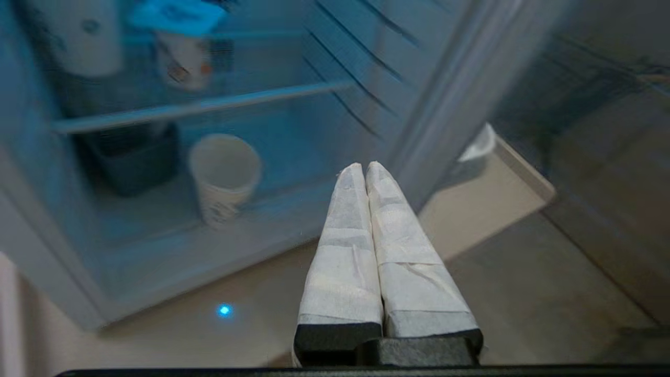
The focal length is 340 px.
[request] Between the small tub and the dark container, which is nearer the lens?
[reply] the small tub
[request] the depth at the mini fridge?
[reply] Roughly 39 centimetres.
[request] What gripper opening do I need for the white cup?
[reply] Around 7 centimetres, I'd say.
